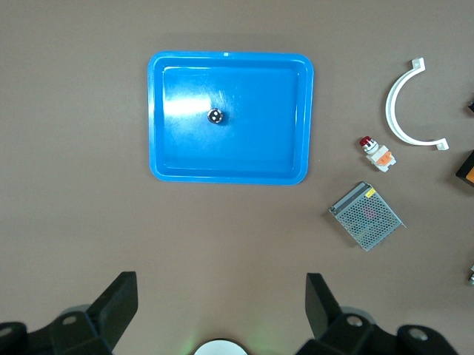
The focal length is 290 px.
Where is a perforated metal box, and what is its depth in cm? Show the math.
Pixel: (363, 212)
Endpoints: (347, 194), (383, 237)
Apparent span = sqrt((383 - 347)**2 + (237 - 194)**2) = 56 px
Physical span ~ 12.0 cm
Depth = focal length * physical span / apparent span = 290 * 12.0 / 56 = 62.1 cm
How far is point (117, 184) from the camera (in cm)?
64.5
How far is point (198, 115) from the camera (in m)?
0.615
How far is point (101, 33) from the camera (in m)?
0.591
